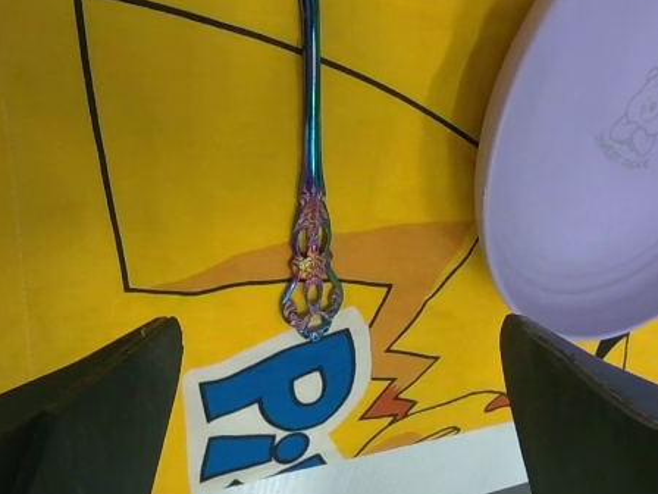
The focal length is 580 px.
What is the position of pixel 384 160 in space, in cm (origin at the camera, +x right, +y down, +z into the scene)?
(1.9, -3.0, 20.0)

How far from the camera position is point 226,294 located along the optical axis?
20.1cm

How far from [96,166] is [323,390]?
0.135 meters

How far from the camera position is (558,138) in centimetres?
22.5

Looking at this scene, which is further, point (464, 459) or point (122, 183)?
point (464, 459)

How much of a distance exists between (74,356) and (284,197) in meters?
0.087

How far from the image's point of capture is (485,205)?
196 millimetres

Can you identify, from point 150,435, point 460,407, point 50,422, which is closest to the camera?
point 50,422

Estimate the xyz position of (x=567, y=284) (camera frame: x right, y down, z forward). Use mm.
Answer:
(111, 18, 266)

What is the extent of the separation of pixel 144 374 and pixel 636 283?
248 mm

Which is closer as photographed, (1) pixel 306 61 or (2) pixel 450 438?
(1) pixel 306 61

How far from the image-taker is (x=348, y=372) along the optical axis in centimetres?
24.8

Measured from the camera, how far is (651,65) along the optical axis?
0.745 ft

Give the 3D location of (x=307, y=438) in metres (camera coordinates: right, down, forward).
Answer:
(-0.010, 0.087, 0.258)

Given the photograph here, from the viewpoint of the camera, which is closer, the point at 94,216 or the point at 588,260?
the point at 94,216

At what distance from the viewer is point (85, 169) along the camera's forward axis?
160 millimetres

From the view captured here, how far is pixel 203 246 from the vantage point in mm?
188

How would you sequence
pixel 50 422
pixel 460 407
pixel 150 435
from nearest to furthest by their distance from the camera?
pixel 50 422, pixel 150 435, pixel 460 407

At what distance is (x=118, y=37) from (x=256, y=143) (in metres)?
0.049

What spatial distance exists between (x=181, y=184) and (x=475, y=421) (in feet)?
0.700

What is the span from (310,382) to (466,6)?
0.155 meters

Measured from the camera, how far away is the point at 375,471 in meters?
0.295

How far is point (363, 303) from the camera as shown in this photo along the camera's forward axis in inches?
9.06
